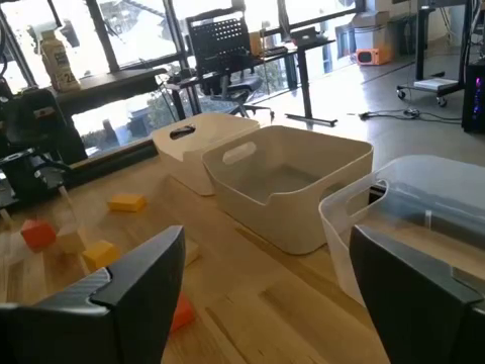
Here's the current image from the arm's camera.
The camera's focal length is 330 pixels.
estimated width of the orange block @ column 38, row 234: 4 centimeters.
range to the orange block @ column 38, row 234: 48 centimeters.
